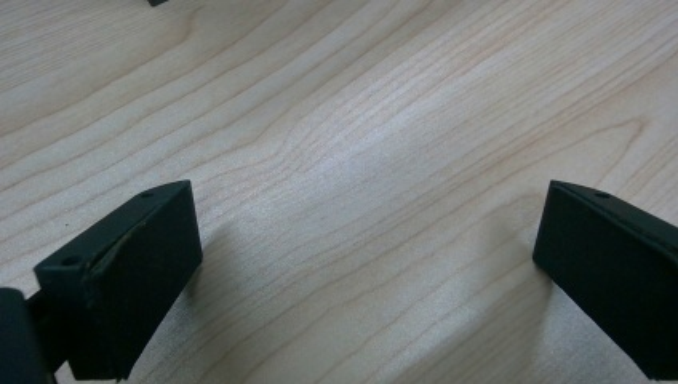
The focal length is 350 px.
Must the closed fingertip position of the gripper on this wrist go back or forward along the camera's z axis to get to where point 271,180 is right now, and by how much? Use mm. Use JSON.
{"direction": "forward", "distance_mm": 25}

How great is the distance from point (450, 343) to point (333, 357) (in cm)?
3.9

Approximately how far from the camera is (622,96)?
16.0 cm

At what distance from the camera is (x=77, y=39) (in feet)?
0.554

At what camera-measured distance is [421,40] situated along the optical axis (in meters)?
0.175

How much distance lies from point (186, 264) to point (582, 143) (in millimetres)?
161

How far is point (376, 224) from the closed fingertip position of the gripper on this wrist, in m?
0.019

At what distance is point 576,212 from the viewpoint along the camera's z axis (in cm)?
8.4

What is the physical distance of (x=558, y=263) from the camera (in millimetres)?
92

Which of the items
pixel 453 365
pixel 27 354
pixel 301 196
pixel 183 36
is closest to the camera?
pixel 27 354

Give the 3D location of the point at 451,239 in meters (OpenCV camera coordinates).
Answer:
(0.042, 0.017, 0.129)

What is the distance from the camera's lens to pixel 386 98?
15.8 centimetres

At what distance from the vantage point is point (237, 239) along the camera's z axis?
0.419 ft

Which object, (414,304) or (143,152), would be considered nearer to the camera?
(414,304)

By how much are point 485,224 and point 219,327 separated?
0.102 meters

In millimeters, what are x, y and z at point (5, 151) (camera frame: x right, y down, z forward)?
(-137, -17, 142)

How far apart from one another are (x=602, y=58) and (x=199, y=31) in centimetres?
20.2

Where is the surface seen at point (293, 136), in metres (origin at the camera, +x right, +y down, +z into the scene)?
(-0.019, -0.024, 0.148)

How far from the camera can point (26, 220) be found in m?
0.130

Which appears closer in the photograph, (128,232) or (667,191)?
(128,232)

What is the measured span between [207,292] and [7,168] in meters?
0.100

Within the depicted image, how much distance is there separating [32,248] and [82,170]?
33mm

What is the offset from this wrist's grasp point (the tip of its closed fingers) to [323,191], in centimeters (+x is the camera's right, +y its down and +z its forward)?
(-1.6, -0.8, 2.4)

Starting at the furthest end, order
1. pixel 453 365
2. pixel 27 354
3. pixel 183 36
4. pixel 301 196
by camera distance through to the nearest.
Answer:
pixel 183 36, pixel 301 196, pixel 453 365, pixel 27 354

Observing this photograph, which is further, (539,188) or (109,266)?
(539,188)

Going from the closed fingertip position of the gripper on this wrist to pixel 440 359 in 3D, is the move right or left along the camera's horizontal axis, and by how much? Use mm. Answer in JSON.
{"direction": "right", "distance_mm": 23}

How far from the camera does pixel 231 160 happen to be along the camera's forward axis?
14.3 cm
